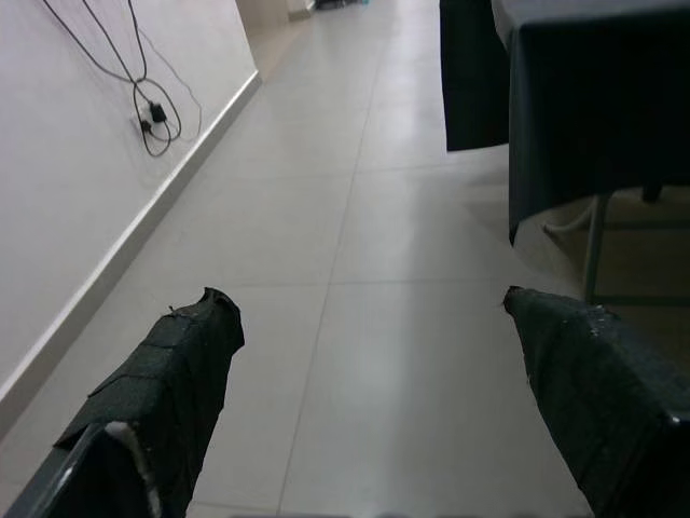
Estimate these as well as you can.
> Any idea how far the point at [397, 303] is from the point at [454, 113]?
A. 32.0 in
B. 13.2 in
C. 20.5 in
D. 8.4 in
C
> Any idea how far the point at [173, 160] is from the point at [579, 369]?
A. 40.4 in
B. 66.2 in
B
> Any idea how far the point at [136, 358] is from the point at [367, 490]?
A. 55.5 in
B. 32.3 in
B
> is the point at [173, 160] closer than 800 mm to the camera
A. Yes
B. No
B
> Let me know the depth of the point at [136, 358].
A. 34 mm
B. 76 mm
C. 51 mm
B
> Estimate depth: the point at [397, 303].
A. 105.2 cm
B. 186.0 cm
A
